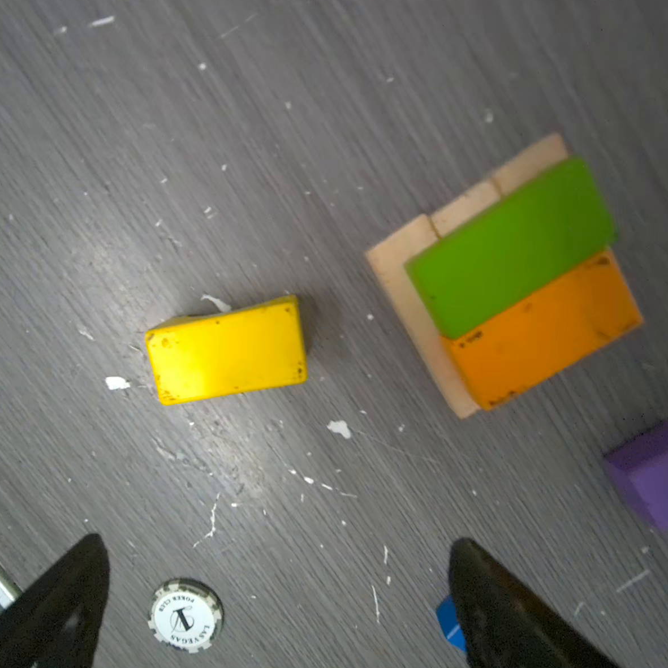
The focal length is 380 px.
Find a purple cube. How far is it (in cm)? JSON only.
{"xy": [665, 471], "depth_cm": 15.2}
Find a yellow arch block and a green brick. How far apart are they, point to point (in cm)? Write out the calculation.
Yellow arch block: at (239, 351), depth: about 14.2 cm
Green brick: at (548, 226), depth: about 12.5 cm
Difference in the image plane: about 11.1 cm
Depth difference = 14.2 - 12.5 = 1.7 cm
Distance = sqrt(difference in the image plane^2 + depth difference^2) = sqrt(11.1^2 + 1.7^2) = 11.2 cm
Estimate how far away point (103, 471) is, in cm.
18.8
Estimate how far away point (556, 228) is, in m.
0.125
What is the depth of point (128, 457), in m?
0.185
